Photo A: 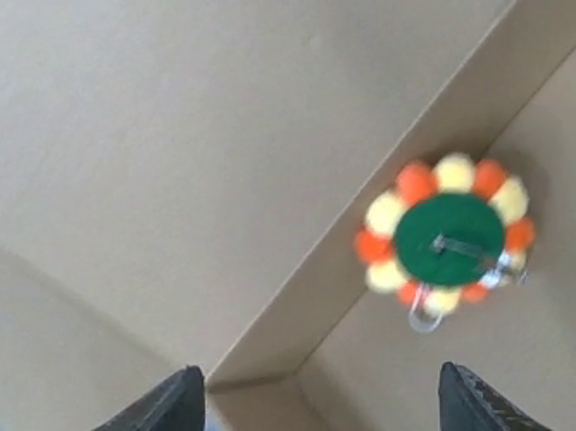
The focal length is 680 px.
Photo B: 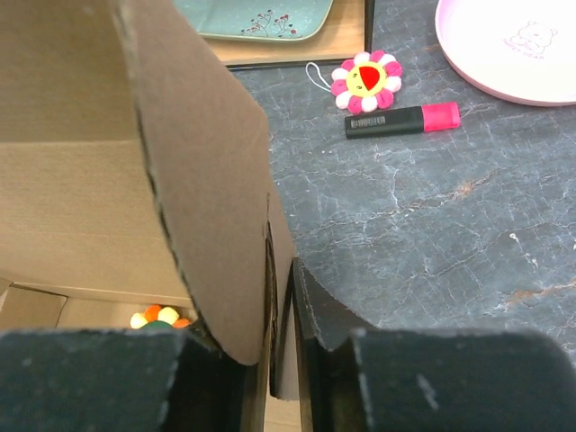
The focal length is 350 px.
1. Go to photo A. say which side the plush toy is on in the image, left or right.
Right.
